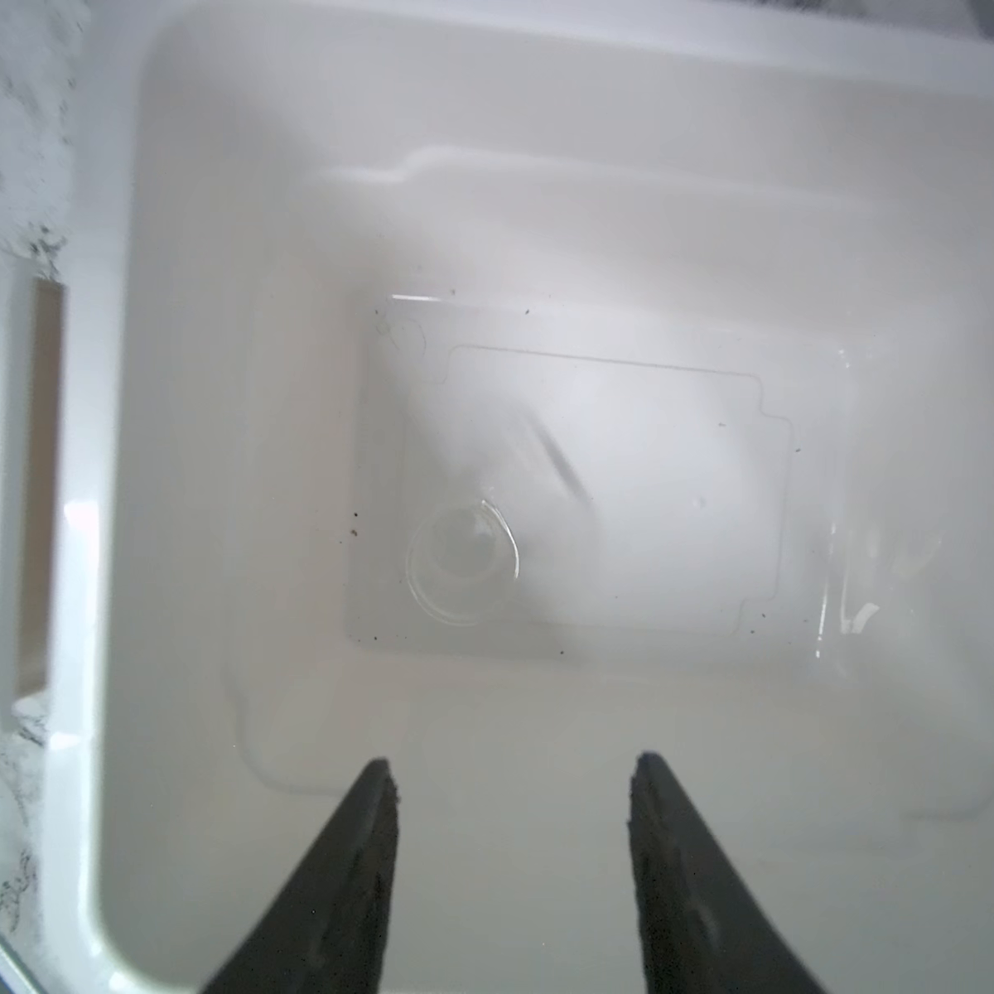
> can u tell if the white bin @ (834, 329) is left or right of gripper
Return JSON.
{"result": "right"}
